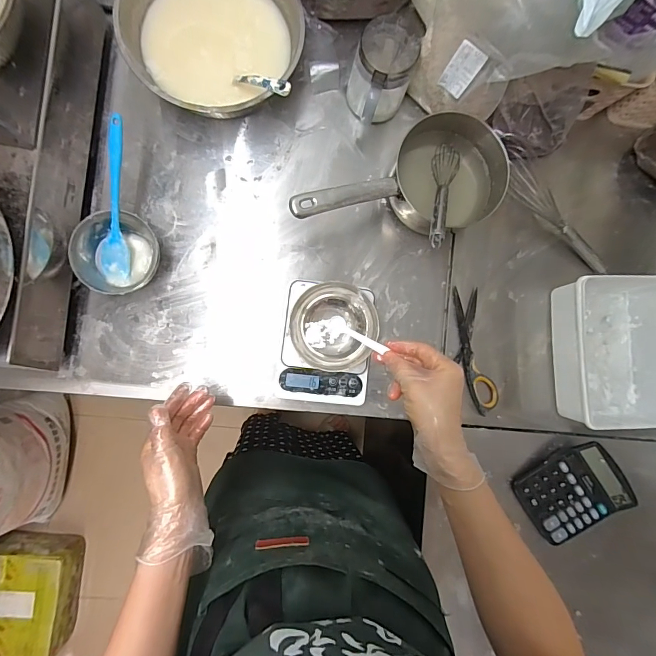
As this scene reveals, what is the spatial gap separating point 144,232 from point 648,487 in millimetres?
891

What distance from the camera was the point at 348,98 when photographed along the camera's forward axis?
1.904 ft

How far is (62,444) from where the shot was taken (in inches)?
46.37

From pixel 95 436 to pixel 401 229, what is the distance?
1301 mm

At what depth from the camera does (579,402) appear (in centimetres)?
54.2

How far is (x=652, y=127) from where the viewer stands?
0.61 m

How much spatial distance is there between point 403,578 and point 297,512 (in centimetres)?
15.9

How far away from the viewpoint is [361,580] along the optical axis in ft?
1.36

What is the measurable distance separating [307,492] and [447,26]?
2.303 ft

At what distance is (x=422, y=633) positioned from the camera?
398 millimetres

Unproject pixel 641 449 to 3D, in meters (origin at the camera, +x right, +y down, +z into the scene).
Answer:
(0.521, 0.202, 0.627)

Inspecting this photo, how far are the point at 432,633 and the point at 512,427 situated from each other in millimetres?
313

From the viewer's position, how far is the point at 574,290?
54.9 centimetres

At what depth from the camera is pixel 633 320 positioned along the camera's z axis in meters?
0.61

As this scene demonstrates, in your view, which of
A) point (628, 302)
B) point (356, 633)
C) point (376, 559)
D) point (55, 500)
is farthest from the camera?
point (55, 500)

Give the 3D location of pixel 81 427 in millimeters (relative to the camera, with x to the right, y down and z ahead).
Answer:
(-846, 341, 1291)

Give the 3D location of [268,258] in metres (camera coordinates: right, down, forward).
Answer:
(-0.090, -0.106, 0.574)

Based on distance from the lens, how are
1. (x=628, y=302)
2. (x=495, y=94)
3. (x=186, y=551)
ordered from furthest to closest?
(x=628, y=302) > (x=495, y=94) > (x=186, y=551)

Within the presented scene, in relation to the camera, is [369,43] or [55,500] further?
[55,500]

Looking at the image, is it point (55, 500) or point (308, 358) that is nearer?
point (308, 358)

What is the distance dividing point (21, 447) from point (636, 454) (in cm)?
140.6

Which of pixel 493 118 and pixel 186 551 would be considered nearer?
pixel 186 551

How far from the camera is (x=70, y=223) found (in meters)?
0.51
